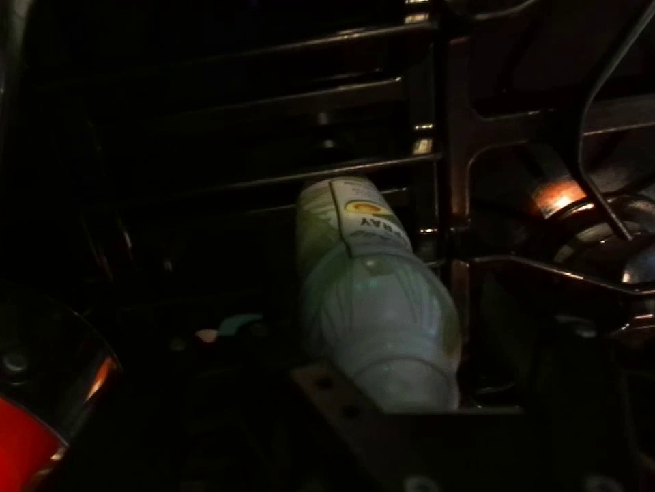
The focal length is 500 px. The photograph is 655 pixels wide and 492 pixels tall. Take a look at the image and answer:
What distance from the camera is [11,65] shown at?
0.158 metres

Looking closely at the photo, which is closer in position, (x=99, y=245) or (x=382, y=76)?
(x=382, y=76)

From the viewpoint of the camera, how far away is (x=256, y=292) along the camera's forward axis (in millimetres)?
331

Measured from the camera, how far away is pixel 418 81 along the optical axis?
0.898 feet

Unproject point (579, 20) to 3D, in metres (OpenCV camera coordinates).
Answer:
(0.140, -0.126, 0.291)

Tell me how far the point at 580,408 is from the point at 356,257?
0.266 ft

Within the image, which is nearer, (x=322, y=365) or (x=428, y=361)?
(x=322, y=365)

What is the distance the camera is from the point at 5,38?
0.492 ft

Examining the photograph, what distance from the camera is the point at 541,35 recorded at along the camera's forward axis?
294 millimetres

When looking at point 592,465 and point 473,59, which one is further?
point 473,59

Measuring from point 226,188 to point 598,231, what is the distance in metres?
0.236

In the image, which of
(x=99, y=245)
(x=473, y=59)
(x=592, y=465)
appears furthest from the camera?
(x=99, y=245)

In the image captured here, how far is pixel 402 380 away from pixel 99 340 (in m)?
0.234

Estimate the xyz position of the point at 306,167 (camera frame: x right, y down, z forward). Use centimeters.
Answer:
(-1.3, -4.7, 29.9)

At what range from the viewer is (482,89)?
0.301 metres

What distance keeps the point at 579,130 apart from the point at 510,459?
222mm

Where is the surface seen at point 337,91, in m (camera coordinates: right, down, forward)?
(0.005, -0.086, 0.279)

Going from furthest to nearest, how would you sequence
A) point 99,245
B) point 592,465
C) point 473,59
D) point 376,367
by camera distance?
1. point 99,245
2. point 473,59
3. point 376,367
4. point 592,465

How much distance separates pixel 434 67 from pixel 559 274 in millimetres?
142

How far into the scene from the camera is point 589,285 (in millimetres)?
312

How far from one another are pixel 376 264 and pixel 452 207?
159 millimetres

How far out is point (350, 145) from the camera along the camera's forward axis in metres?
0.300

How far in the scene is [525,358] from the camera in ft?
0.449
